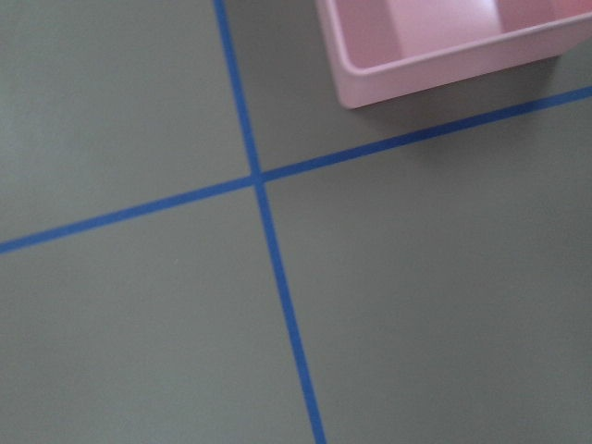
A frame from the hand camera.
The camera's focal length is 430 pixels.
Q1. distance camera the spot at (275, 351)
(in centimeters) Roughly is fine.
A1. 40 centimeters.

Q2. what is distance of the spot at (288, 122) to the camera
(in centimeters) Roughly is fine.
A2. 41 centimeters.

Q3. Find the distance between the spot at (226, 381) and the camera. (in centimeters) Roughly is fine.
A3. 40 centimeters.

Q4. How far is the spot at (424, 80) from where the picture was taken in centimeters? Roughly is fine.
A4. 36 centimeters.

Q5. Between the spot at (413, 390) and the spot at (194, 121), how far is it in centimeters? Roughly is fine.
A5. 33 centimeters.

